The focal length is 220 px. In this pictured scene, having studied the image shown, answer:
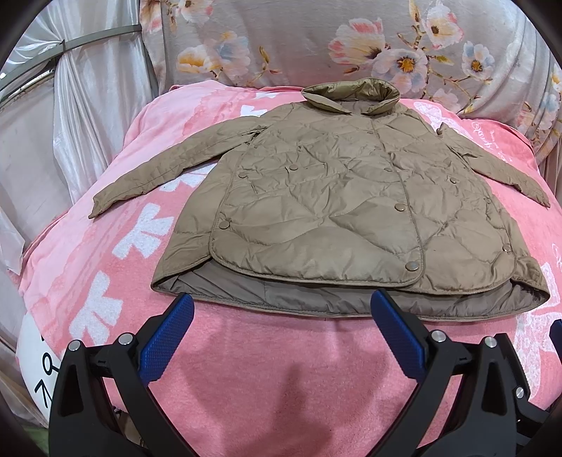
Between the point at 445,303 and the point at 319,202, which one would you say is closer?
the point at 445,303

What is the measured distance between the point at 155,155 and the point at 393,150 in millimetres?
510

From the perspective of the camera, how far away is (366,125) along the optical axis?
0.417 metres

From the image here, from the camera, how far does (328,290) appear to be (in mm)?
171

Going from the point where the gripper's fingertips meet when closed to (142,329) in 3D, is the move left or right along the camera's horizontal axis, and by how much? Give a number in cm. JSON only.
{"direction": "left", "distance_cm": 5.8}

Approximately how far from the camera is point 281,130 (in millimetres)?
392

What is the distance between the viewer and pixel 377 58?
469 mm

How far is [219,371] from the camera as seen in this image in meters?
0.157

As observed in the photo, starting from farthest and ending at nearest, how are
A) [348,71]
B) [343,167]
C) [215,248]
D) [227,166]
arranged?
[348,71], [227,166], [343,167], [215,248]

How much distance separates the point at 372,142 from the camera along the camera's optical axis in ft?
1.158

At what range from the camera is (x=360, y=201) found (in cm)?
24.1

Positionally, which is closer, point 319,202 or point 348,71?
point 319,202

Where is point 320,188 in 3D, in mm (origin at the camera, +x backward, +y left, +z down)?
(-274, -52, -52)

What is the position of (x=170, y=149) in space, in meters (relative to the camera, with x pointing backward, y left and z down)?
(-0.434, 0.256, -0.183)

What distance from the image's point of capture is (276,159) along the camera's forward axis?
0.332 metres

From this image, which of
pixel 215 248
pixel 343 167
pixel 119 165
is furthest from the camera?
pixel 119 165

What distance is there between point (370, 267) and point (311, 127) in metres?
0.337

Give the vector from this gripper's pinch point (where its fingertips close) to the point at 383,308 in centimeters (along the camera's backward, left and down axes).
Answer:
(3.8, -5.0, 0.4)

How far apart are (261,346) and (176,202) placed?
26.0 centimetres

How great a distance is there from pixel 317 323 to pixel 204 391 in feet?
0.403

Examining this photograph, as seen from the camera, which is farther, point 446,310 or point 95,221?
point 95,221

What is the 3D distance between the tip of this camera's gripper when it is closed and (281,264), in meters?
0.054

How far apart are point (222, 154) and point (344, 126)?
0.260m

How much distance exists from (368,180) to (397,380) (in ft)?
0.766

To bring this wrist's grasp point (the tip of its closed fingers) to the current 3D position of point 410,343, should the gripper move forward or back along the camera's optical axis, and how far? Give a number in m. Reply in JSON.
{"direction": "back", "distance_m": 0.066}

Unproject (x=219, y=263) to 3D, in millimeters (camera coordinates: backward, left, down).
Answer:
(-206, 60, 34)

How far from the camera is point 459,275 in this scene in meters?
0.153
